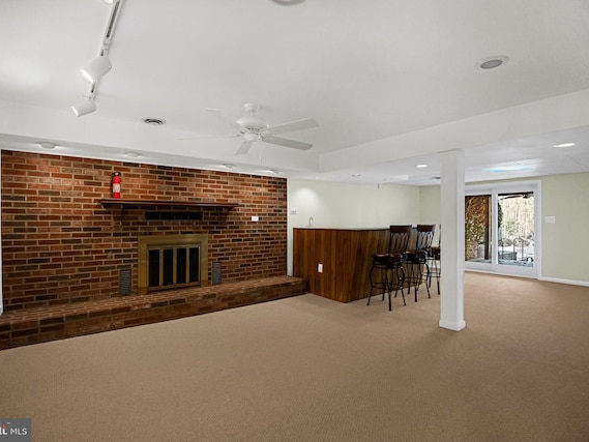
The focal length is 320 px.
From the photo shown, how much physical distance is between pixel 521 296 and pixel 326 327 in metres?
3.64

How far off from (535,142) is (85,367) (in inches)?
195

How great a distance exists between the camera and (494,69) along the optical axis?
97.0 inches

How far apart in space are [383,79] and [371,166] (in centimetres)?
236

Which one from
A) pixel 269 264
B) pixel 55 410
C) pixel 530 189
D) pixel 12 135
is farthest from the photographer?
pixel 530 189

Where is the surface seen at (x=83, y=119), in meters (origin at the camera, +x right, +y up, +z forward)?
(-2.27, 1.09, 3.45)

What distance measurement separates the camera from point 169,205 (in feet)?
15.0

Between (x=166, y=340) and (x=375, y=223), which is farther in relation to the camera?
(x=375, y=223)

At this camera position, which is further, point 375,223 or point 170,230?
point 375,223

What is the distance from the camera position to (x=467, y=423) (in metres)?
2.08

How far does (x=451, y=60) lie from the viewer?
2312mm

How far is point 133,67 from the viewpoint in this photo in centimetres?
240

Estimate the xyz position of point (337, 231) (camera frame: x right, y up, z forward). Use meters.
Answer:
(0.69, -0.17, 5.18)

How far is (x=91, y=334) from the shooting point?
368 centimetres

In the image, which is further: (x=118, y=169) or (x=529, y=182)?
(x=529, y=182)

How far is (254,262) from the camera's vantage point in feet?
18.8

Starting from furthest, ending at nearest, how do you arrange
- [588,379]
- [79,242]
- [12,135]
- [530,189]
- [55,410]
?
[530,189], [79,242], [12,135], [588,379], [55,410]

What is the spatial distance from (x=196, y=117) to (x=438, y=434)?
11.4 feet

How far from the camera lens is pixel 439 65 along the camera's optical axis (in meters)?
2.39

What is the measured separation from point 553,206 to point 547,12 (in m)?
6.08

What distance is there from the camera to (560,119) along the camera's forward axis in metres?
2.97

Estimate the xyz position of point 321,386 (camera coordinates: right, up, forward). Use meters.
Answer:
(0.21, -1.29, 2.53)

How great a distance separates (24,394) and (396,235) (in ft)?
16.9
